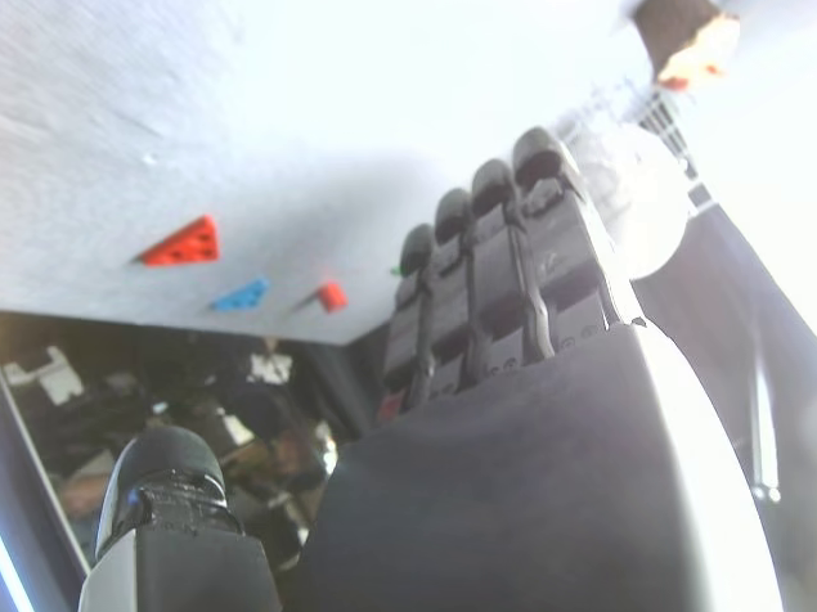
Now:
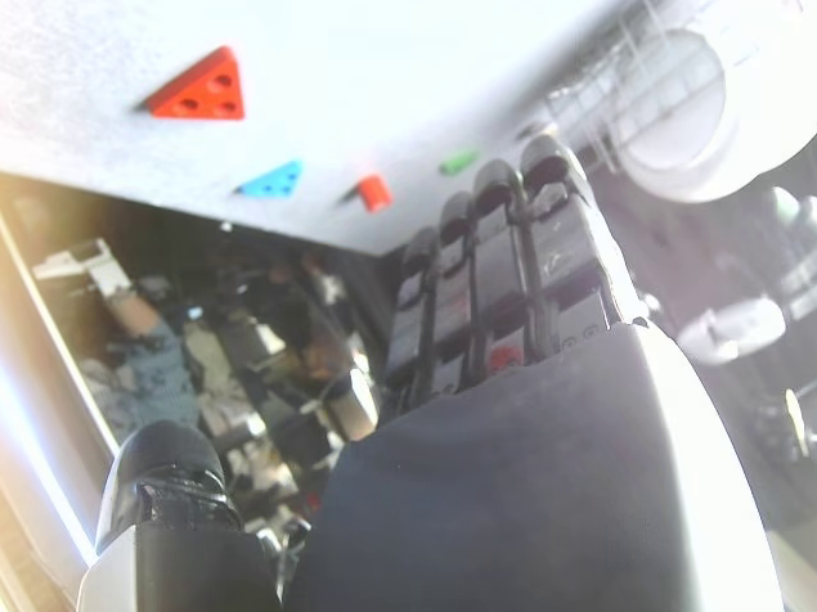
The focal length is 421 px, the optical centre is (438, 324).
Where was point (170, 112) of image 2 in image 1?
[159, 261]
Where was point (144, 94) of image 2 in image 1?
[140, 252]
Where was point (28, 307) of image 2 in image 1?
[6, 415]
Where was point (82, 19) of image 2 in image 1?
[100, 213]
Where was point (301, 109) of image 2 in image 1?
[265, 246]
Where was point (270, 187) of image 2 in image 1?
[239, 302]
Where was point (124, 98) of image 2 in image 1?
[124, 256]
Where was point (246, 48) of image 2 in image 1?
[223, 213]
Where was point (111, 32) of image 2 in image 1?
[119, 217]
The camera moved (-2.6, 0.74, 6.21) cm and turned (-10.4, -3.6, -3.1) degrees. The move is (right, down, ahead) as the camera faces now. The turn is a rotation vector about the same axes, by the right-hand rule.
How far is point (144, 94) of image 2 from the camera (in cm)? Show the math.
Match in image 1: (140, 252)
Lens distortion: small
Corrected for the turn = (140, 252) rotated by (10.4, 3.6, 3.1) degrees = (170, 159)
Shift in y = 159 − 94 = 65 px
Pixels from centre = 159 − 324 = -165 px
Depth = (focal length × move down − pixels from centre × move ahead) / shift = (421 × 0.74 − (-165) × 6.21) / 65 = (311.54 − (-1024.65)) / 65 = 1336.19 / 65 = 20.6 cm
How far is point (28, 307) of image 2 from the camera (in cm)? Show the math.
Match in image 1: (6, 415)
Lens distortion: too large to triangulate
Estimated depth ≈ 43.0 cm
